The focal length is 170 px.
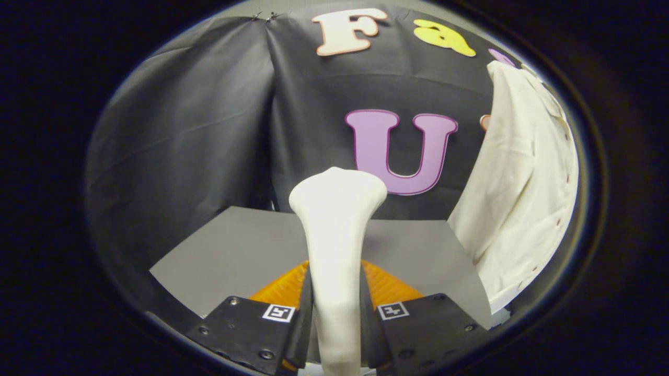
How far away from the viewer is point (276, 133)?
0.43m

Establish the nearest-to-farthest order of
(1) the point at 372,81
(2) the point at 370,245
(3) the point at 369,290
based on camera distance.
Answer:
(3) the point at 369,290 < (2) the point at 370,245 < (1) the point at 372,81

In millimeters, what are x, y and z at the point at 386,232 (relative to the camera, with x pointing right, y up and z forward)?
(82, -73, 279)

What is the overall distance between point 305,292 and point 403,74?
0.55 meters

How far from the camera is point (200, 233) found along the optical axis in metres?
0.26

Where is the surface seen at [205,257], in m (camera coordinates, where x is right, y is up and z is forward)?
(-0.221, -0.119, 0.201)

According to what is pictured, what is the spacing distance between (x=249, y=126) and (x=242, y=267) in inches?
14.81

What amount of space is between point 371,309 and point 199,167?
1.593 ft

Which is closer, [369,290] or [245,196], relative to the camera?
[369,290]

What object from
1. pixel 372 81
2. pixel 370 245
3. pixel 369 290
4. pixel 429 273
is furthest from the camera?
pixel 372 81

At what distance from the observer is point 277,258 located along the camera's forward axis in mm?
222

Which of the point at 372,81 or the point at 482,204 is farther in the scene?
the point at 372,81

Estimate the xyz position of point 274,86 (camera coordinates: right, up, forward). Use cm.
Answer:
(-17.8, 34.4, 35.9)

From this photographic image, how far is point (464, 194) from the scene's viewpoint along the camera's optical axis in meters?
0.24

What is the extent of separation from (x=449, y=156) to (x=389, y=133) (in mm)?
203

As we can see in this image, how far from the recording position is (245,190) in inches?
16.64

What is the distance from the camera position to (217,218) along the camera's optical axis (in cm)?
32.4

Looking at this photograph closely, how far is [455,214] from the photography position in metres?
0.27

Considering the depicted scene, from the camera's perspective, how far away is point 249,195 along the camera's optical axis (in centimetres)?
43.4

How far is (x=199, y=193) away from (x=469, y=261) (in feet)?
1.99

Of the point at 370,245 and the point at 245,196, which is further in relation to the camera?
the point at 245,196

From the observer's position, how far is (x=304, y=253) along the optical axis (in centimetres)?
23.7

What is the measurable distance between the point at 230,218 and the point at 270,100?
366 millimetres
